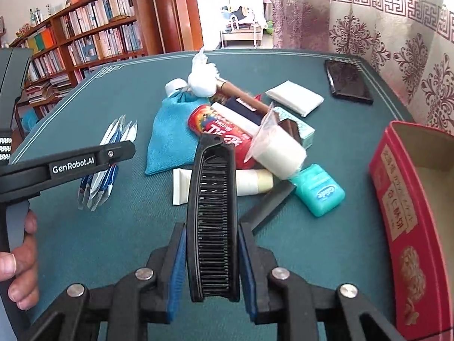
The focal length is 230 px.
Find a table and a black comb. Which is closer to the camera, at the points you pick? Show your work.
Table: at (125, 253), depth ≈ 19.8 cm
Black comb: at (213, 215), depth ≈ 11.8 cm
Compare the depths: 11.8 < 19.8
Closer: black comb
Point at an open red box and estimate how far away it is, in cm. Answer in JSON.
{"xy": [402, 197], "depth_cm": 14.2}
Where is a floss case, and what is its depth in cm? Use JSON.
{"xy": [319, 189], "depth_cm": 20.0}
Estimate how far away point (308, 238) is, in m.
0.185
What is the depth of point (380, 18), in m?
0.278
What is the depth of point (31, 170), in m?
0.100
